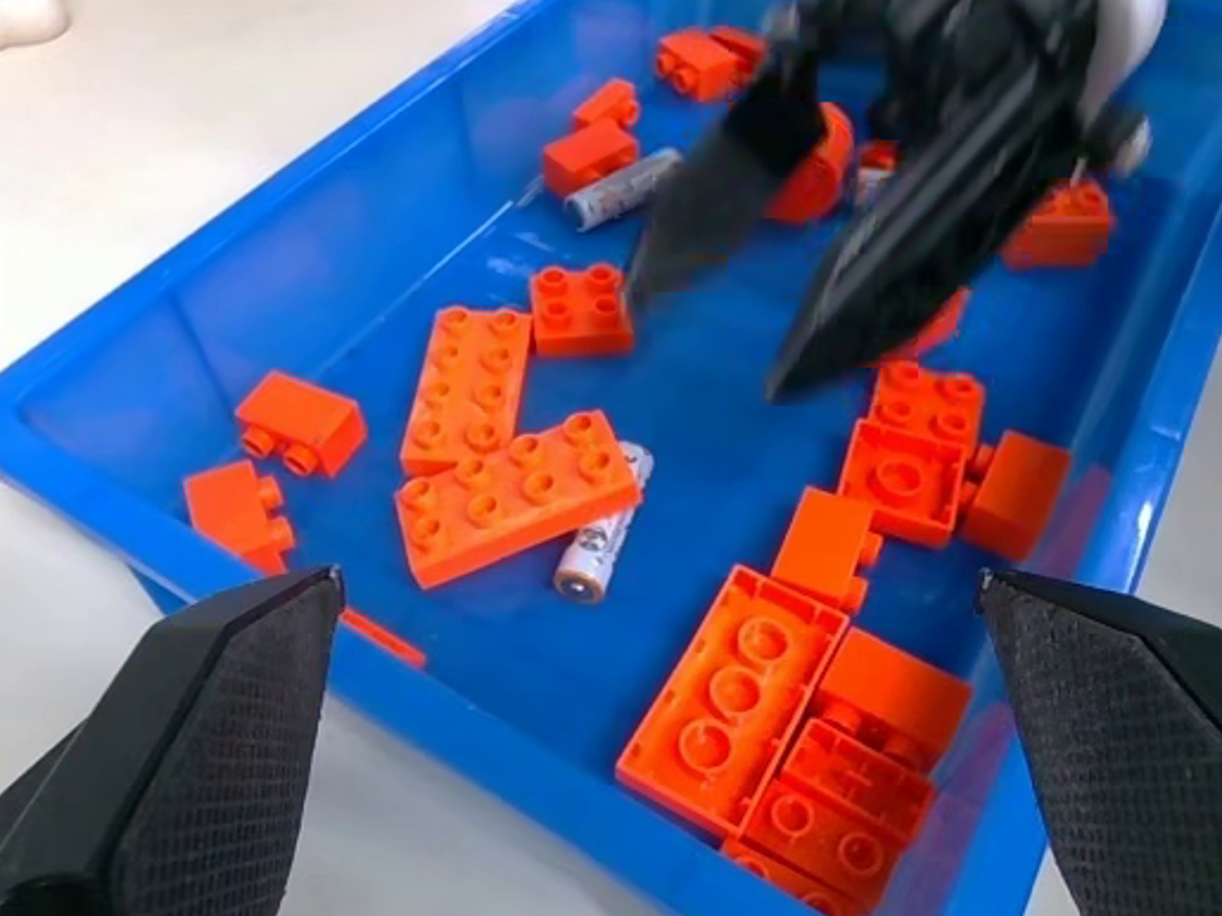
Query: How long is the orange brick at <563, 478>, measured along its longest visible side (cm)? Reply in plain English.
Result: 5.7 cm or so.
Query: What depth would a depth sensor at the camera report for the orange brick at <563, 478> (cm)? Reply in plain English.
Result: Estimated at 23.4 cm.
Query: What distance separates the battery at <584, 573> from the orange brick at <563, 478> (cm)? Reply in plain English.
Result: Estimated: 2.5 cm.
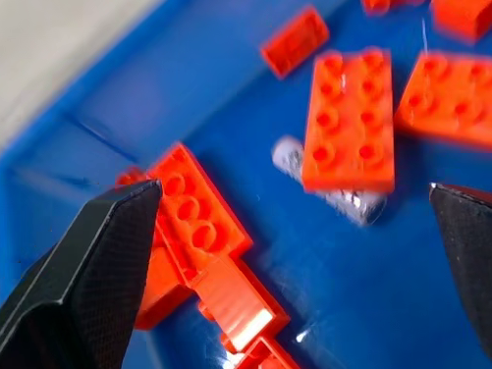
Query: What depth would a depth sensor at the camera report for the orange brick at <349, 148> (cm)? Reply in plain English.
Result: Estimated at 14.2 cm.
